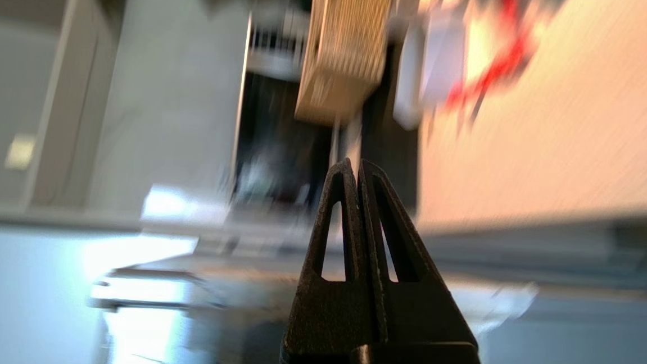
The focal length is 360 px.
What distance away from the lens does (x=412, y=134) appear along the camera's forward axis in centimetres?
61.8

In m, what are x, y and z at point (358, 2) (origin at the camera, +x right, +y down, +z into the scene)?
(0.072, -0.367, 0.743)

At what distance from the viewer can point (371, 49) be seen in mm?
735

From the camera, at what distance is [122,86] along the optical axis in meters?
1.310

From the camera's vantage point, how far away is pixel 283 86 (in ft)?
3.266

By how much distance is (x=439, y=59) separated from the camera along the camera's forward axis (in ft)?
1.632

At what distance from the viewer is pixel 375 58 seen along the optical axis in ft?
2.413

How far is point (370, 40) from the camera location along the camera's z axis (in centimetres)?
73.7

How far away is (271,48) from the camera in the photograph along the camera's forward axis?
99.8 centimetres

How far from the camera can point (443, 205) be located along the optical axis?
0.512 meters
